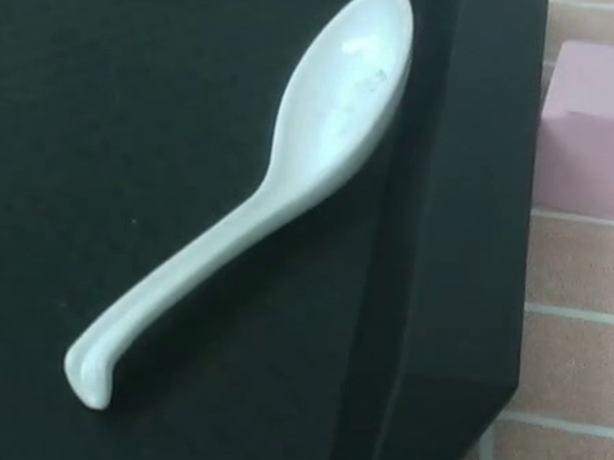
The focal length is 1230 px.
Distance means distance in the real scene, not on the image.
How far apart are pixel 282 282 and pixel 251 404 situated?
0.047 m

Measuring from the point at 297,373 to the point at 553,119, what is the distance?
0.112 meters

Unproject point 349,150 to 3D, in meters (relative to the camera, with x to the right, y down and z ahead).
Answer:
(0.012, -0.023, 0.364)

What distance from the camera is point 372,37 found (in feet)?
1.303

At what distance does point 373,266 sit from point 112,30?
0.490 feet

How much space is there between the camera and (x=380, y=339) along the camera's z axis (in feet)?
1.028

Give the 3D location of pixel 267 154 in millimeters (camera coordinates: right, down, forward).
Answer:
(-12, -24, 396)

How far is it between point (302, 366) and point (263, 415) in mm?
20

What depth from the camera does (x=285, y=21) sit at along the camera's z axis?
0.456 m

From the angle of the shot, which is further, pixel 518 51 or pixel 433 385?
pixel 518 51

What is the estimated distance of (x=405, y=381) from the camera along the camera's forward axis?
28.4 cm

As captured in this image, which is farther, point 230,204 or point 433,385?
point 230,204

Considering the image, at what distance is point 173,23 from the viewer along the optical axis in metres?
0.451

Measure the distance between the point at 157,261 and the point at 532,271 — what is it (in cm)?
10.7

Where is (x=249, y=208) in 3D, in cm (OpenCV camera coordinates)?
(-1.6, -0.6, 34.8)

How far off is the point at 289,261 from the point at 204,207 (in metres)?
0.034

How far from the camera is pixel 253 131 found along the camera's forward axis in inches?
15.91

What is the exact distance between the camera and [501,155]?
354 millimetres

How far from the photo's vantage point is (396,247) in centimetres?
34.3

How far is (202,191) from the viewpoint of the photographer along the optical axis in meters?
0.380
